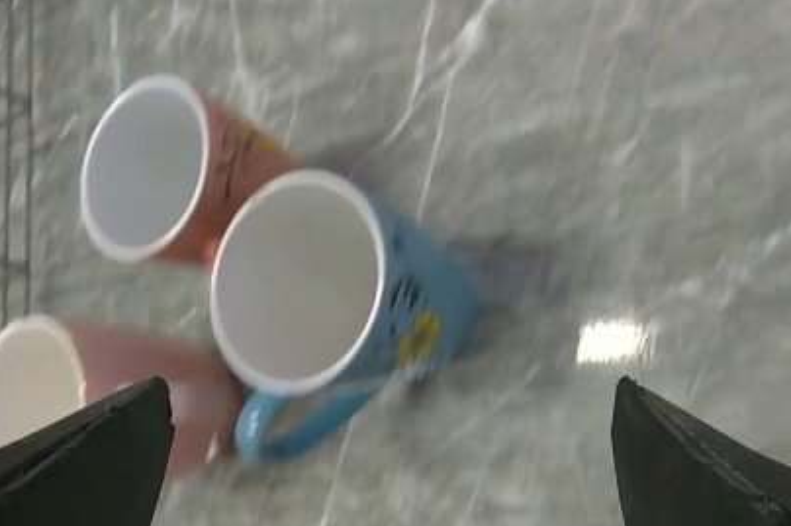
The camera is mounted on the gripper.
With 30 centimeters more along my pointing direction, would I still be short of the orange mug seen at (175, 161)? No
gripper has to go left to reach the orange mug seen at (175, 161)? Yes
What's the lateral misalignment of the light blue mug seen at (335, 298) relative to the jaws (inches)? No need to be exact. Estimate: 1 inch to the left.
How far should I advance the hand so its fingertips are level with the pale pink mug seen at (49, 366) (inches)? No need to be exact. 5 inches or so.
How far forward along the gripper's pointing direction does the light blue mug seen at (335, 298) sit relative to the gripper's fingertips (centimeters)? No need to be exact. Roughly 12 centimeters.
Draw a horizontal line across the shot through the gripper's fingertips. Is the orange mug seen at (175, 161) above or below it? The orange mug seen at (175, 161) appears above the gripper's fingertips in the shot.
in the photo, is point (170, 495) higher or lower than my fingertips In the photo, point (170, 495) appears lower than the fingertips.
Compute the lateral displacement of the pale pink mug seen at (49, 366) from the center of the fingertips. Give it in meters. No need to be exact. 0.17 meters to the left, roughly.
